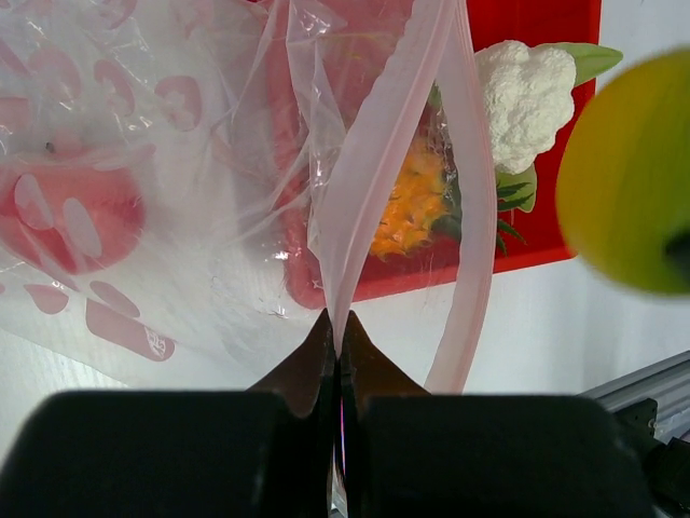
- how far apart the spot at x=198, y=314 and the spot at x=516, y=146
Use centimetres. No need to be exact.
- I get 30 centimetres.
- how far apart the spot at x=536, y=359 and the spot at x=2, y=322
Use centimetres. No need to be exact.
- I get 53 centimetres.
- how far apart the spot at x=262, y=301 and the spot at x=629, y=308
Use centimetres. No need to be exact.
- I get 51 centimetres.
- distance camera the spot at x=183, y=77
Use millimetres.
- 303 millimetres, roughly.
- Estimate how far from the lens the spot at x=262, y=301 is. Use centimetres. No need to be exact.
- It's roughly 35 centimetres from the lens.
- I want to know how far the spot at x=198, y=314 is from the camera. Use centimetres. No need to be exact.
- Roughly 34 centimetres.
